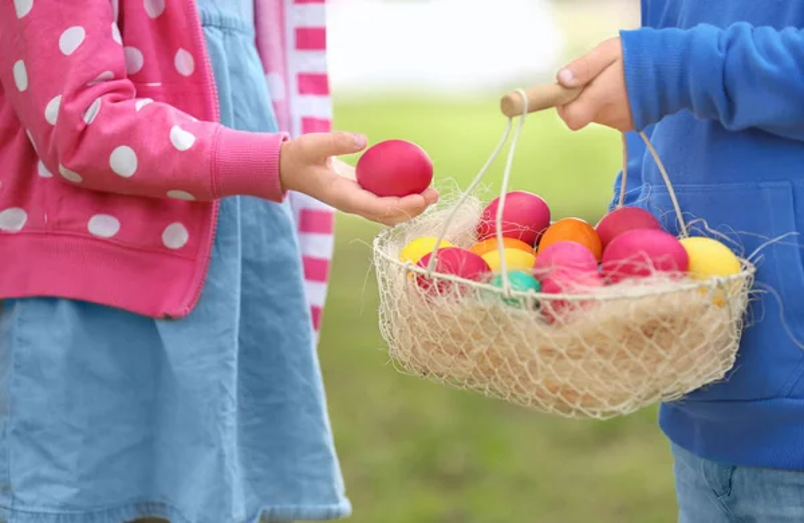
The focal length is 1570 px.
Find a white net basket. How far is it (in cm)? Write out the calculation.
Pixel: (554, 326)
Edge pixels: (379, 297), (736, 353)
Size in the image = sqrt((736 - 379)**2 + (353 - 297)**2) = 361 px
True size ~ 23.9 cm
Depth = focal length * true size / size in the image = 1570 * 23.9 / 361 = 103.9 cm
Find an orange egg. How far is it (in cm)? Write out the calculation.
Pixel: (572, 235)
Edge pixels: (544, 231), (599, 240)
Size in the image = sqrt((599 - 544)**2 + (240 - 231)**2) = 56 px
True size ~ 4.1 cm
Depth = focal length * true size / size in the image = 1570 * 4.1 / 56 = 114.9 cm
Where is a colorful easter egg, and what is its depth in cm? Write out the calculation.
Pixel: (516, 217)
Edge pixels: (477, 224), (548, 212)
Size in the image = sqrt((548 - 477)**2 + (224 - 212)**2) = 72 px
True size ~ 5.6 cm
Depth = focal length * true size / size in the image = 1570 * 5.6 / 72 = 122.1 cm
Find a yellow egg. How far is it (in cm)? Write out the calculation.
Pixel: (710, 262)
Edge pixels: (688, 238), (737, 287)
Size in the image = sqrt((737 - 688)**2 + (287 - 238)**2) = 69 px
True size ~ 4.8 cm
Depth = focal length * true size / size in the image = 1570 * 4.8 / 69 = 109.2 cm
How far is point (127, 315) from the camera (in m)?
1.259
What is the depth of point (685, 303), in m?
1.020
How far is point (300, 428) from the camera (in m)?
1.331
